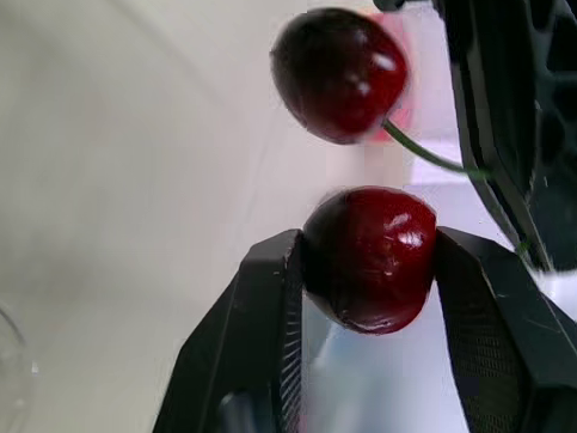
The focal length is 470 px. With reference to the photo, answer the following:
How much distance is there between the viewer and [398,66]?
94mm

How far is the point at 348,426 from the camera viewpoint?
1.291 ft

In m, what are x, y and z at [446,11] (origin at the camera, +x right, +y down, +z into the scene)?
(0.037, -0.048, 0.105)

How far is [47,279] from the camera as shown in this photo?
25.7cm

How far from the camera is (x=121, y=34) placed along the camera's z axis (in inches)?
11.11

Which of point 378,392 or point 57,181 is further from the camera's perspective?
point 378,392

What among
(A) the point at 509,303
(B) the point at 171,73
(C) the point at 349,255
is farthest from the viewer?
(B) the point at 171,73

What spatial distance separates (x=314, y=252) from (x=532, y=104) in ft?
0.167

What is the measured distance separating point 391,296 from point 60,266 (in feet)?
0.733

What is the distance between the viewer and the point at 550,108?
0.082 m

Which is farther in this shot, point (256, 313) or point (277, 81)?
point (277, 81)

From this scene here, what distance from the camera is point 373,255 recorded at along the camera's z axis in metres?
0.089

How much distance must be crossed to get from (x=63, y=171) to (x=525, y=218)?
0.239 meters

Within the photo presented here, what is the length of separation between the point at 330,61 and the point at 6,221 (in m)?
0.207

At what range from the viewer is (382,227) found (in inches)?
3.52

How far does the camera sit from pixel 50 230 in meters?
0.256

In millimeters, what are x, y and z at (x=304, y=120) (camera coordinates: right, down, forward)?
(4, -22, 104)

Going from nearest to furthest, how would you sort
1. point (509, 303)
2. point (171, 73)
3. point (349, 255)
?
point (509, 303) < point (349, 255) < point (171, 73)

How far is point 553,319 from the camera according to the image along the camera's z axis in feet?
0.201

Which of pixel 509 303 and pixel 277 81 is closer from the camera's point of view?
pixel 509 303

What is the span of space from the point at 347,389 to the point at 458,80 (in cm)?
35.1

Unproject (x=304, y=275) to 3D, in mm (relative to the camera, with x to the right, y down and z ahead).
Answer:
(3, 12, 100)
